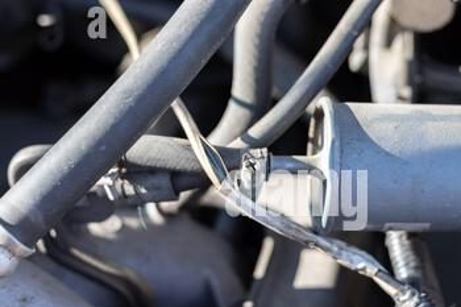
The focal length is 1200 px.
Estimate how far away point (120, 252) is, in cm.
62.7
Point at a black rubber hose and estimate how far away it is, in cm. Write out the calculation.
Pixel: (140, 158)
Endpoints: (11, 161), (240, 158)
Apparent span = sqrt((240 - 11)**2 + (161 - 158)**2) = 229 px
Physical span ~ 10.0 cm
Depth = focal length * physical span / apparent span = 1200 * 10.0 / 229 = 52.4 cm
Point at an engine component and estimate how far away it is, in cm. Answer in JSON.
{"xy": [407, 166], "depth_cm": 50.3}
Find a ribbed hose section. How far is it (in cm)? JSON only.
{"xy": [416, 278], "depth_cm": 54.9}
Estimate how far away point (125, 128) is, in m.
0.49
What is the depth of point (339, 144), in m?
0.50
